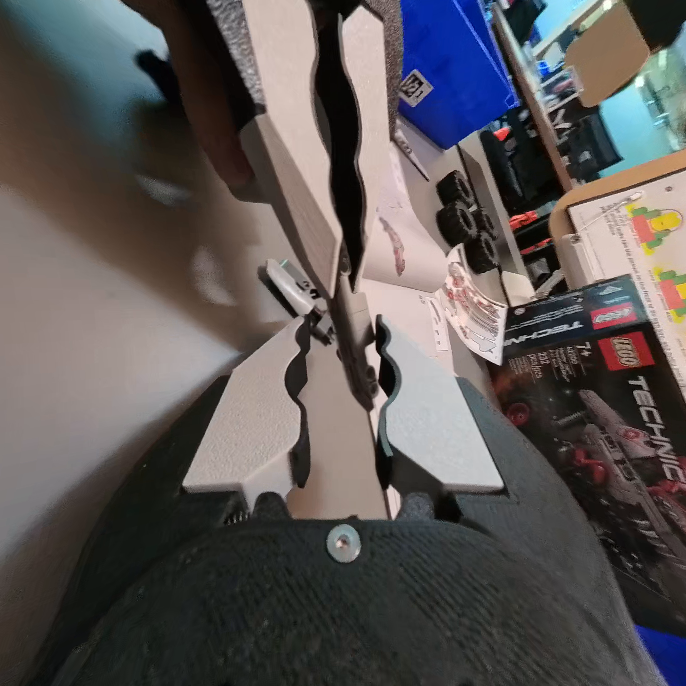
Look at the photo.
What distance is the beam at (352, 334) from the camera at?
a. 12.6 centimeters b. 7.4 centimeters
a
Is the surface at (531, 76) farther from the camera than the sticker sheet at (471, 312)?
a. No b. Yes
b
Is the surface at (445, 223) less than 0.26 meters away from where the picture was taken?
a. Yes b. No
b
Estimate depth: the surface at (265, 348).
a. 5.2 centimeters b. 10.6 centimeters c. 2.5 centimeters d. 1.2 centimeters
b
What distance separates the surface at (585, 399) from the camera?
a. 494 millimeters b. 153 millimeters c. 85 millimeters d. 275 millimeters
d
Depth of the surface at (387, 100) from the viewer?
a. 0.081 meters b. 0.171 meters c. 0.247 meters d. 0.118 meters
d
